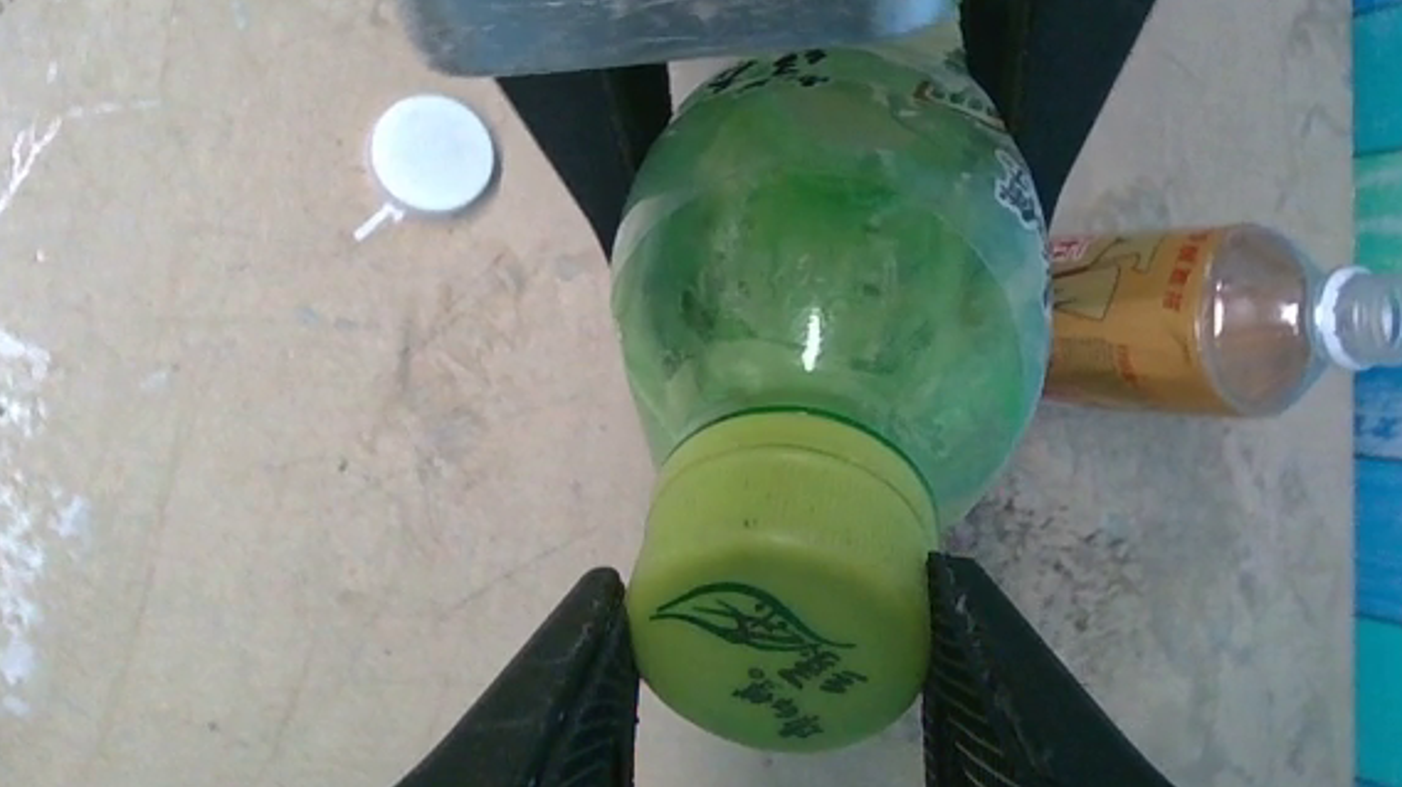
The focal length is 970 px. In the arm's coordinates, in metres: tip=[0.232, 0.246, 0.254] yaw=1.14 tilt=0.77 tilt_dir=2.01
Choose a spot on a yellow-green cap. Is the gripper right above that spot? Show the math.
Yellow-green cap: at (776, 603)
Where the gripper would land: (782, 612)
Offset right in the picture ≈ -0.006 m
Offset up in the picture ≈ 0.004 m
Picture right, in the arm's axes = (cos(yaw), sin(yaw)) = (cos(1.14), sin(1.14)) = (0.418, 0.909)
Picture up, in the arm's axes = (-sin(yaw), cos(yaw)) = (-0.909, 0.418)
Move = offset right × picture right + offset up × picture up = -0.006 × (0.418, 0.909) + 0.004 × (-0.909, 0.418) = (-0.006, -0.004) m
Goal = tip + move = (0.232, 0.246) + (-0.006, -0.004) = (0.226, 0.242) m
Length of the move = √((-0.006)² + (-0.004)²) = 0.007 m
Lined up (within 0.02 m)? 0.007 < 0.02, so yes
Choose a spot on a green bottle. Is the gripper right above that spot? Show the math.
Green bottle: at (830, 252)
Where the gripper would land: (782, 612)
Offset right in the picture ≈ 0.009 m
Offset up in the picture ≈ 0.037 m
Picture right, in the arm's axes = (cos(yaw), sin(yaw)) = (cos(1.14), sin(1.14)) = (0.418, 0.909)
Picture up, in the arm's axes = (-sin(yaw), cos(yaw)) = (-0.909, 0.418)
Move = offset right × picture right + offset up × picture up = 0.009 × (0.418, 0.909) + 0.037 × (-0.909, 0.418) = (-0.030, 0.024) m
Goal = tip + move = (0.232, 0.246) + (-0.030, 0.024) = (0.202, 0.270) m
Length of the move = √((-0.030)² + 0.024²) = 0.038 m
Lined up (within 0.02 m)? 0.038 ≥ 0.02, so no
